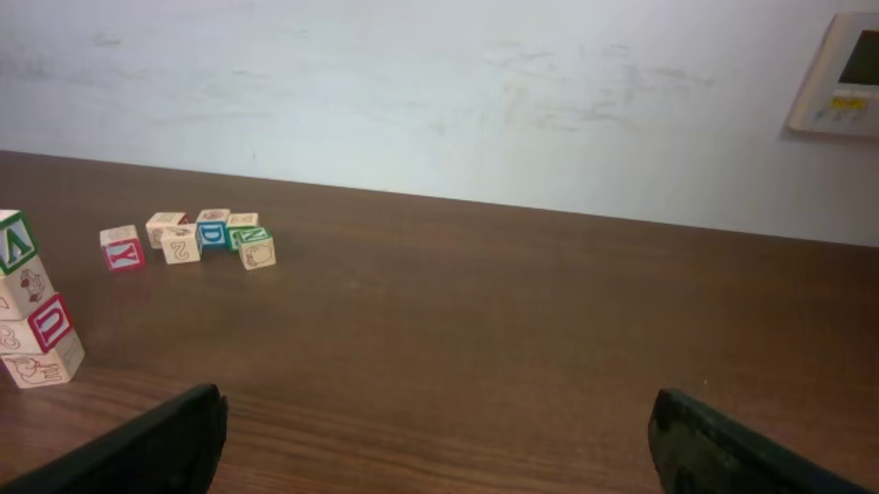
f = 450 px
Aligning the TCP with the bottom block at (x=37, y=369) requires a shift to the left.
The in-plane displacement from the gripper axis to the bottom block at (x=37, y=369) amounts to 0.27 m left and 0.13 m down.
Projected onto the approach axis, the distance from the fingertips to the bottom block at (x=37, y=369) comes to 0.16 m.
